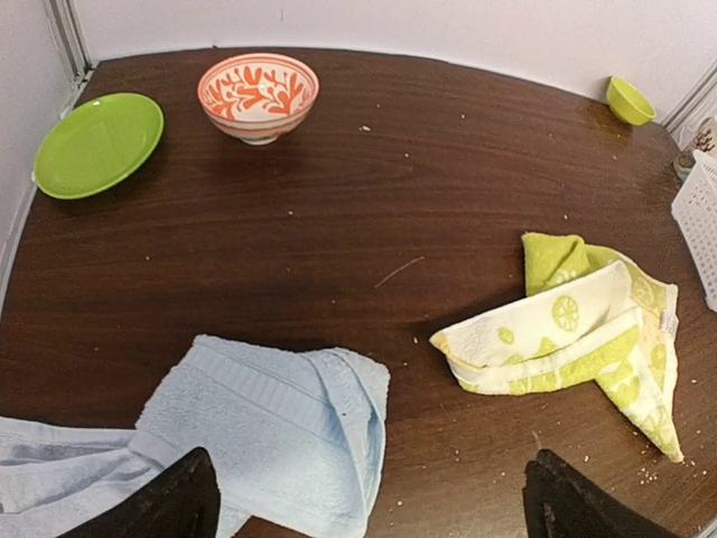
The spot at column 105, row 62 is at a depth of 37.9 centimeters.
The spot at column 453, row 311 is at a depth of 31.2 centimeters.
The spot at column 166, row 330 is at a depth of 25.6 centimeters.
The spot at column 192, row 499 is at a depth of 7.9 centimeters.
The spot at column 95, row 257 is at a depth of 26.7 centimeters.
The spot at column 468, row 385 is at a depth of 27.1 centimeters.
